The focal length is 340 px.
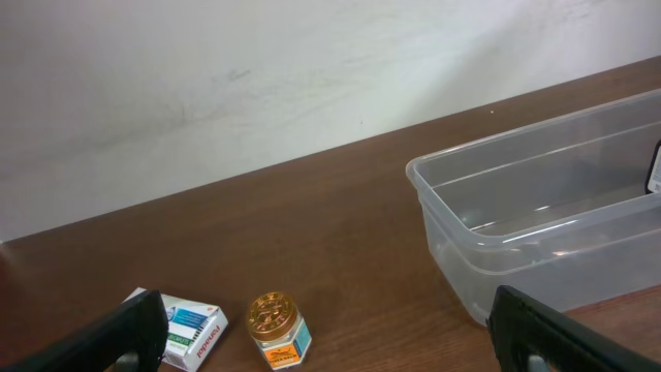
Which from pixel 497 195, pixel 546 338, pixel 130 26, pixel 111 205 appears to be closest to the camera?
pixel 546 338

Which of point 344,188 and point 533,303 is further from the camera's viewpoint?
point 344,188

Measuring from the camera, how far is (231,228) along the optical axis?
47.6cm

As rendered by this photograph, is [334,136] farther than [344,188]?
Yes

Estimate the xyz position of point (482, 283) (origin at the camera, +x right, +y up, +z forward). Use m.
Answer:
(0.105, -0.067, 0.232)

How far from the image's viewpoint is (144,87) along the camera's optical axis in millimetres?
534

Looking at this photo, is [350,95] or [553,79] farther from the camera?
[553,79]

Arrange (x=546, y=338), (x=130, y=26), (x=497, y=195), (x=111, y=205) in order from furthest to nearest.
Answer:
(x=111, y=205) → (x=130, y=26) → (x=497, y=195) → (x=546, y=338)

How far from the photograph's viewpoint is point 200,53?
0.526 meters

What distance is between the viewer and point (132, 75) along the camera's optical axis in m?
0.524

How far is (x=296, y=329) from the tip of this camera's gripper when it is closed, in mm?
184

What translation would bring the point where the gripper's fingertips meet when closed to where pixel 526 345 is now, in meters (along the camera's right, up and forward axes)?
(0.047, -0.004, -0.016)

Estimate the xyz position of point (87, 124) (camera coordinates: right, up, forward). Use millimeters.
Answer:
(-401, 103, 544)

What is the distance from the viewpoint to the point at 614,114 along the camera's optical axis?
0.315 meters

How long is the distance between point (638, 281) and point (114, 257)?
596 mm

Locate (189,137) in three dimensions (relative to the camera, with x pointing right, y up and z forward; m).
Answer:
(-0.248, 0.085, 0.582)

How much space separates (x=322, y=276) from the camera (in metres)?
0.356

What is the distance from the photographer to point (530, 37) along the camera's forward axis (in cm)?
60.5

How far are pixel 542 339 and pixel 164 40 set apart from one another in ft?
1.939

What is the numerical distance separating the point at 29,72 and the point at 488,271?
2.175 ft

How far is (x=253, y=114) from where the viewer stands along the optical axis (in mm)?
583

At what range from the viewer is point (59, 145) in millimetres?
550

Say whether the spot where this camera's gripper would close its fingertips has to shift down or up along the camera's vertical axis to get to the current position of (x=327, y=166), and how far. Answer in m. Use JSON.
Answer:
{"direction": "up", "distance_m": 0.068}

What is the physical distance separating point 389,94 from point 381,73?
41mm

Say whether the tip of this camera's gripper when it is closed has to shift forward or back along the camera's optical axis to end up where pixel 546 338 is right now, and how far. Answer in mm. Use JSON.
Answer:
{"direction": "back", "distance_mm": 24}

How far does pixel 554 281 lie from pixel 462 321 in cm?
7.8

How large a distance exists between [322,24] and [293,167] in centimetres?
24.2
